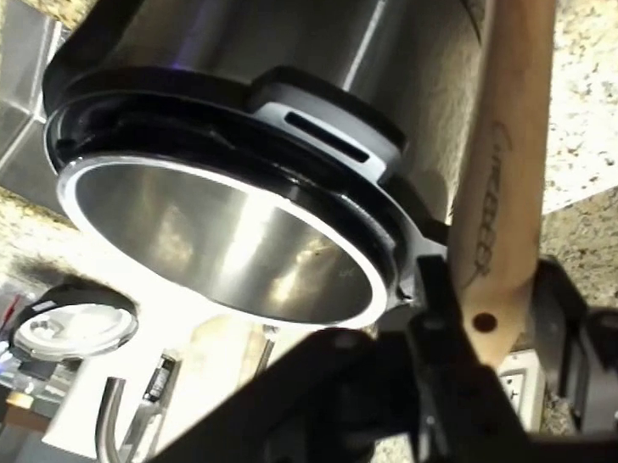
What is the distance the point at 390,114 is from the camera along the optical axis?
32.0cm

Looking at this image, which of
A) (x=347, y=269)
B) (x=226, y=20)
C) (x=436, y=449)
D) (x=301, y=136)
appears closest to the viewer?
(x=436, y=449)

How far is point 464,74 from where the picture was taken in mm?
375

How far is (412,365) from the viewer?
114 millimetres

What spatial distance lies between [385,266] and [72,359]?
3.906 feet

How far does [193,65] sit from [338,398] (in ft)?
0.723

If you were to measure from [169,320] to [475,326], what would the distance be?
1275 millimetres

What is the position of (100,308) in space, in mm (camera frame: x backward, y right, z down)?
(-1259, -399, 149)

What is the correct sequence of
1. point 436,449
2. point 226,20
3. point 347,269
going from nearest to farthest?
point 436,449 → point 226,20 → point 347,269

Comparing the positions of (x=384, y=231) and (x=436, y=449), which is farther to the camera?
(x=384, y=231)

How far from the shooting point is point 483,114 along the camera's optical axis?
14.7 cm

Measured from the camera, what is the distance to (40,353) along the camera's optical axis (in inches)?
52.51

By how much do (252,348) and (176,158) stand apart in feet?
2.443

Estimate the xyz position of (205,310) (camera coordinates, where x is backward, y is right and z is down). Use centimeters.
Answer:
(-124.0, -19.9, 15.5)

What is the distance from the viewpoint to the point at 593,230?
524 millimetres

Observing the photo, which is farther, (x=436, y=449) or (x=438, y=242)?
(x=438, y=242)

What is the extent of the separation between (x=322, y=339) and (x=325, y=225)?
0.601 feet

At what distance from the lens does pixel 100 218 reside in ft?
1.324

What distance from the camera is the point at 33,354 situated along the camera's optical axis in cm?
132.7

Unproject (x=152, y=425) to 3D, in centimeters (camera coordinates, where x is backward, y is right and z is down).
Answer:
(-154.4, -37.2, 46.7)

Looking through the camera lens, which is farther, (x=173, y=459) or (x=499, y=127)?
(x=499, y=127)

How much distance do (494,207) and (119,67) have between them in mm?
229

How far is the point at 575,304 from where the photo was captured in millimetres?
135
